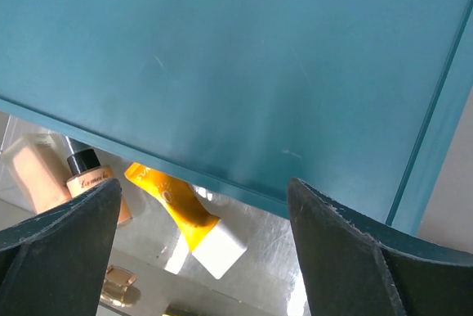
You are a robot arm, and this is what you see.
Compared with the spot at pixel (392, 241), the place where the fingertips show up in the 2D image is higher.
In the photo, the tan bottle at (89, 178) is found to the left of the gripper.
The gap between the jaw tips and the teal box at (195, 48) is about 0.090 metres.
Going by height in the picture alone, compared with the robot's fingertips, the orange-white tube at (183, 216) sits lower.
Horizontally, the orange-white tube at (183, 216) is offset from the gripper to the left.
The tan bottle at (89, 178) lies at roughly 0.251 metres from the camera.
